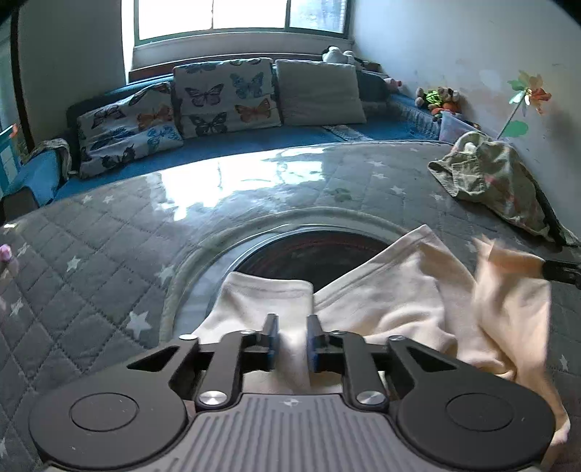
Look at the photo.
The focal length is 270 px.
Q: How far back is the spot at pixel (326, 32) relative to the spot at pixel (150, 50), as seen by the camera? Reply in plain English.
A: Something like 0.54 m.
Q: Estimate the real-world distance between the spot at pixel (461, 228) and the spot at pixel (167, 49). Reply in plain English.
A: Close to 2.41 m.
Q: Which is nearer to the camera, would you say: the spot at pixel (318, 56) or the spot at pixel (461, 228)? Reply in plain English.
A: The spot at pixel (461, 228) is closest.
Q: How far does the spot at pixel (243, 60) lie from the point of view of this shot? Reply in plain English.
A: 1.30 m.
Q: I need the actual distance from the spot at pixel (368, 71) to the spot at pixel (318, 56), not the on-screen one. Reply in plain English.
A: Estimated: 0.49 m.
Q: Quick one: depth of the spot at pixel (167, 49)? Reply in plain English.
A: I'd estimate 1.55 m.
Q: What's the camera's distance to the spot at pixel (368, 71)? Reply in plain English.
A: The camera is 1.83 m from the spot at pixel (368, 71).
